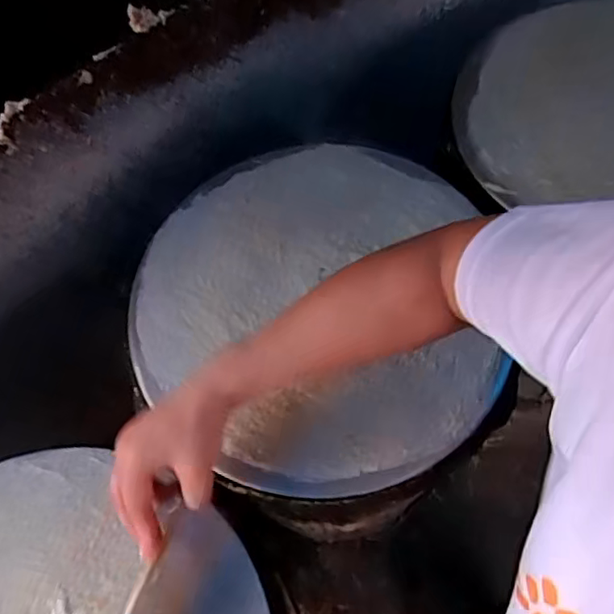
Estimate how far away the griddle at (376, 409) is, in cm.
58.2
